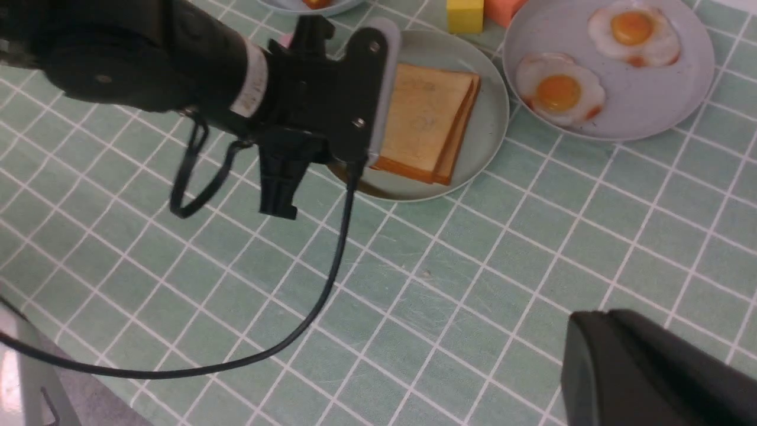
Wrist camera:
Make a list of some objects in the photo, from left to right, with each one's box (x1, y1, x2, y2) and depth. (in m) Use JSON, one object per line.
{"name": "gray plate", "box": [358, 31, 509, 202], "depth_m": 0.500}
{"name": "toast slice", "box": [373, 64, 477, 183], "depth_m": 0.471}
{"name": "toast slice", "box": [434, 75, 481, 186], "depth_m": 0.468}
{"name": "gray plate", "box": [503, 0, 715, 141], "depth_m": 0.492}
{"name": "fried egg", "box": [516, 53, 606, 127], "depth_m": 0.497}
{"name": "fried egg", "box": [588, 0, 681, 67], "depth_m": 0.509}

